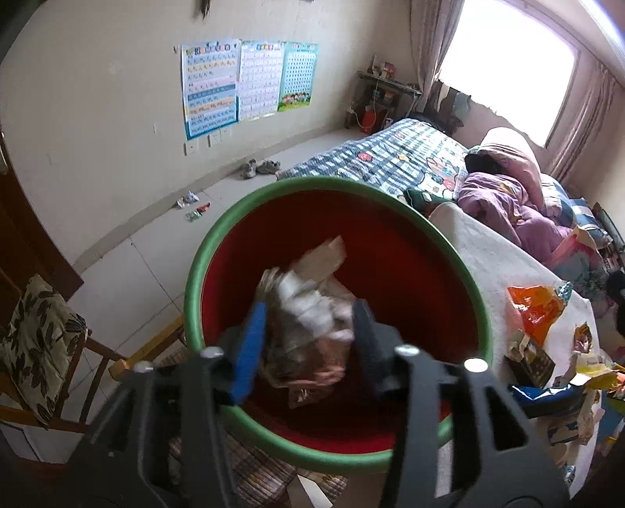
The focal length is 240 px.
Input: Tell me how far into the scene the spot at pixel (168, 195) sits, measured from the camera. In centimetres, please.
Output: 126.6
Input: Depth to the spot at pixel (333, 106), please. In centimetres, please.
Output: 214.1
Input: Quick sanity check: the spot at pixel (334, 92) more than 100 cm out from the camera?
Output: yes
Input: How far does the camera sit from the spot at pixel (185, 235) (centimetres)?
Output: 120.7
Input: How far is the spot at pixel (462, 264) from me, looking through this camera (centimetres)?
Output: 19.2
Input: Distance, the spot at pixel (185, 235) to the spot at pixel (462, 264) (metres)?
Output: 1.320
